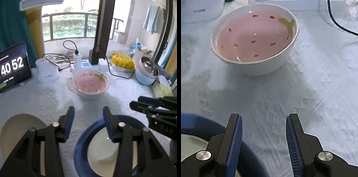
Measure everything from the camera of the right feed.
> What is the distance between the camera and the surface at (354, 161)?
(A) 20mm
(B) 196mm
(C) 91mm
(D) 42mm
B
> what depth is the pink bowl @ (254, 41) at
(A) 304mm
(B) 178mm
A
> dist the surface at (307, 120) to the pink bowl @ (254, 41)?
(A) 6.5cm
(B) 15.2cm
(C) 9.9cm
B
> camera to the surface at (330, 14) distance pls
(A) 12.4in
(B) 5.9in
A
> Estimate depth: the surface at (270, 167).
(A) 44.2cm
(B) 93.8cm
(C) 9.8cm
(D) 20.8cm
D
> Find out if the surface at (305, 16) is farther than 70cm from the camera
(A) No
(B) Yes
A
